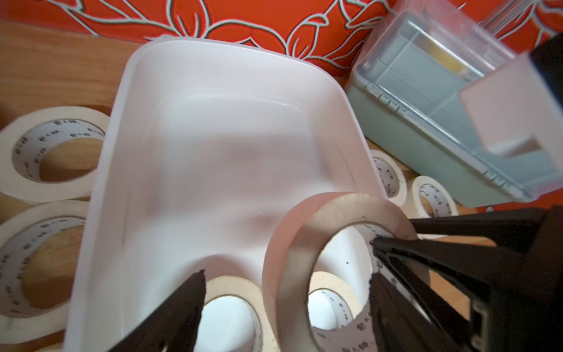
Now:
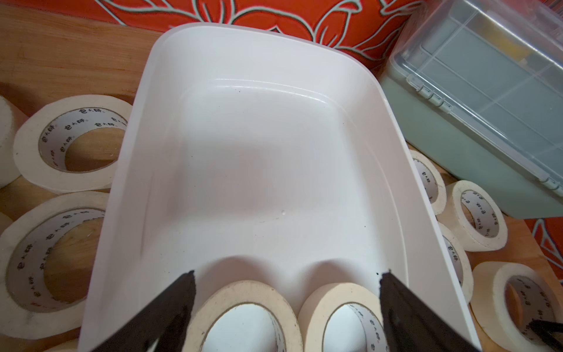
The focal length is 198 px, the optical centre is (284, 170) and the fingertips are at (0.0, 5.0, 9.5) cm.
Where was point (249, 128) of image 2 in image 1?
[226, 134]
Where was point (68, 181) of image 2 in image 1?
[44, 191]
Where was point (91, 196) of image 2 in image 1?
[69, 205]
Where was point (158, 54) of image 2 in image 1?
[135, 66]
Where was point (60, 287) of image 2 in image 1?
[38, 294]
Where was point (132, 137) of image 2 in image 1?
[111, 145]
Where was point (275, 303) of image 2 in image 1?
[252, 294]
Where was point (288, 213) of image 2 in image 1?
[265, 212]
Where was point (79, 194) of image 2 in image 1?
[56, 203]
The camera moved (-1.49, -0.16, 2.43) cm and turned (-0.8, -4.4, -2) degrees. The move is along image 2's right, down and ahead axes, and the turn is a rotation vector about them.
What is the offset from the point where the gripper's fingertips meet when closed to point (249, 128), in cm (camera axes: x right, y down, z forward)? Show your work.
Same point in image 1: (226, 134)
Lens distortion: small
Corrected for the turn = (226, 134) rotated by (0.8, 4.4, 2) degrees = (243, 130)
Parallax in x = 243 - 249 = -6 px, too small to triangulate
Depth by eye ≈ 31.9 cm
Right of the camera ≈ -5.6 cm
Down from the camera ≈ -6.3 cm
Offset = (right, down, depth) - fingertips = (-5.6, -6.3, 31.9) - (0.0, 5.0, 9.5) = (-5.6, -11.3, 22.4) cm
Between the fingers? no
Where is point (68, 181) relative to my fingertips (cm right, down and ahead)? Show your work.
Same point in image 1: (44, 191)
Lens distortion: small
Corrected for the turn = (44, 191) rotated by (0.8, 4.4, 2) degrees = (78, 179)
Parallax in x = 78 - 68 = 10 px
Pixels from centre = 78 - 284 = -206 px
Depth = (focal length * move right - pixels from centre * move ahead) / parallax = (198 * (-1.49) - (-206) * 2.43) / 10 = (-295.02 - (-500.58)) / 10 = 205.56 / 10 = 20.6 cm
Right of the camera = (x - centre x) * depth / focal length = (68 - 284) * 20.6 / 198 = -22.5 cm
Down from the camera = (y - centre y) * depth / focal length = (181 - 170) * 20.6 / 198 = 1.1 cm
Offset = (right, down, depth) - fingertips = (-22.5, 1.1, 20.6) - (0.0, 5.0, 9.5) = (-22.5, -3.9, 11.1) cm
Between the fingers? no
